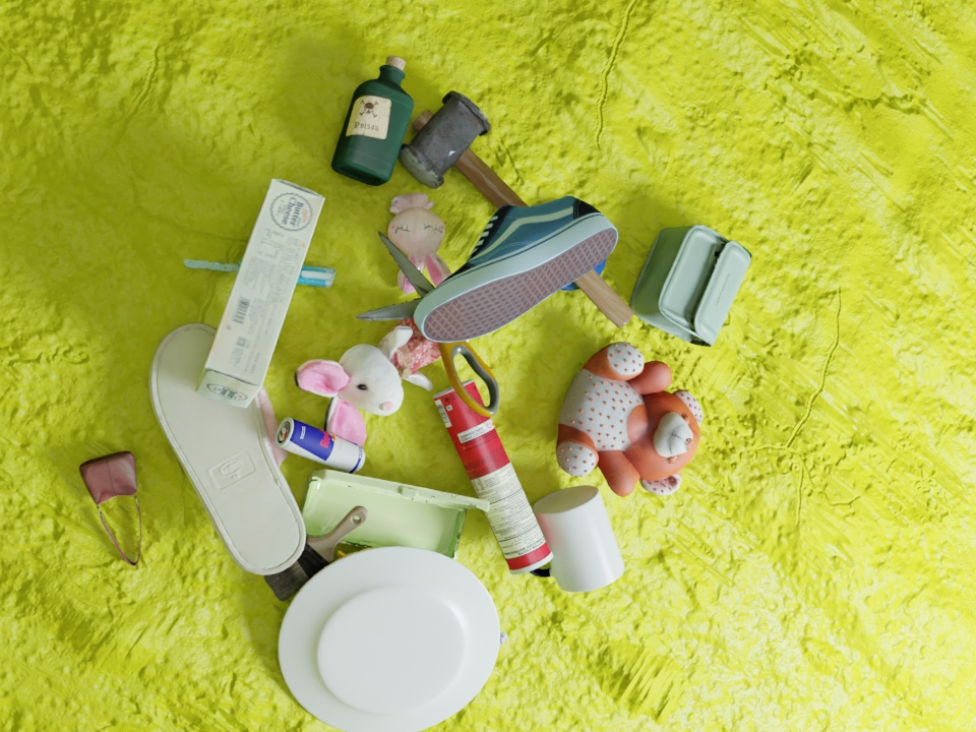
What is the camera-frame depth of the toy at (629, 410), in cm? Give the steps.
Edges: (632, 345), (574, 476)
True size parallel to the image plane ≈ 16.5 cm
Size in pixels = sqrt((632 - 574)^2 + (476 - 345)^2) = 143 px
Focal length ≈ 930 px
Distance from the camera = focal length * true size / size in pixels = 930 * 16.5 / 143 = 107.3 cm
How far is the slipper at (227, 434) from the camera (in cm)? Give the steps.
Edges: (167, 336), (289, 567)
True size parallel to the image plane ≈ 27.2 cm
Size in pixels = sqrt((289 - 167)^2 + (567 - 336)^2) = 261 px
Distance from the camera = focal length * true size / size in pixels = 930 * 27.2 / 261 = 96.9 cm
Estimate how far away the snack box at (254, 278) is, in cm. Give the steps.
Edges: (298, 186), (224, 401)
True size parallel to the image plane ≈ 22.5 cm
Size in pixels = sqrt((298 - 224)^2 + (401 - 186)^2) = 227 px
Distance from the camera = focal length * true size / size in pixels = 930 * 22.5 / 227 = 92.2 cm
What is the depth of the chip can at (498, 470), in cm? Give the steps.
Edges: (451, 389), (534, 571)
True size parallel to the image plane ≈ 22.2 cm
Size in pixels = sqrt((534 - 451)^2 + (571 - 389)^2) = 200 px
Distance from the camera = focal length * true size / size in pixels = 930 * 22.2 / 200 = 103.2 cm
